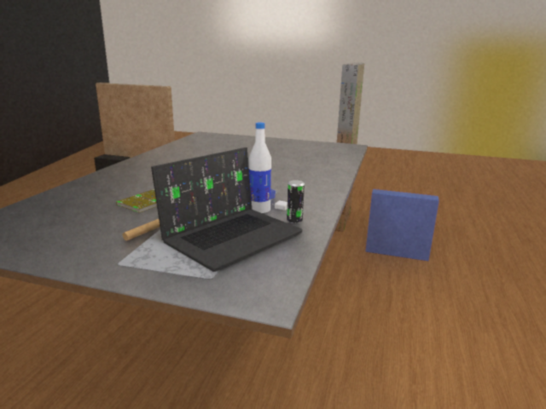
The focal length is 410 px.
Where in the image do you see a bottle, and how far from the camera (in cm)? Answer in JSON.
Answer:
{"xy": [260, 172], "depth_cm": 135.4}

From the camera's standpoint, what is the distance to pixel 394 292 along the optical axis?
7.307 ft

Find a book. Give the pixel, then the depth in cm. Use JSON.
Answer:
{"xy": [139, 201], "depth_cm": 146.1}

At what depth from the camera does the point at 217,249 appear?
1124 mm

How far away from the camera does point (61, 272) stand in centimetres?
102.4

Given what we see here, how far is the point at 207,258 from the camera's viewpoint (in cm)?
107.3

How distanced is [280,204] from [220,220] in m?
0.241

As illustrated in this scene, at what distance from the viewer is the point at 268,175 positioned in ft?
4.499

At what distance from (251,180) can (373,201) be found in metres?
1.354

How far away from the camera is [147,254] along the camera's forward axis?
1.114m

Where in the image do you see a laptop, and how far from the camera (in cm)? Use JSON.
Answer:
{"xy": [213, 210], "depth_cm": 128.7}

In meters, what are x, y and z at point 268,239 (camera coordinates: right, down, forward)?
(-0.014, 0.100, 1.190)

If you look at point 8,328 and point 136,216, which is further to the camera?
point 8,328

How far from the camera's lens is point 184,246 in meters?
1.134

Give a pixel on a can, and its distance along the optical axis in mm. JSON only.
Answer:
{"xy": [295, 201], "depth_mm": 1303}

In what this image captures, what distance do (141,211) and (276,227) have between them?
0.484 metres

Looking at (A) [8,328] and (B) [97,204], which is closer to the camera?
(B) [97,204]

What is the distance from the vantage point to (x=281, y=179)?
1782mm

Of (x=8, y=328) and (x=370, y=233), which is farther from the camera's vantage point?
(x=370, y=233)

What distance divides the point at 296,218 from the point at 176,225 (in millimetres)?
381

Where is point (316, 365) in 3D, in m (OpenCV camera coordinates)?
(0.183, 0.669, 1.707)
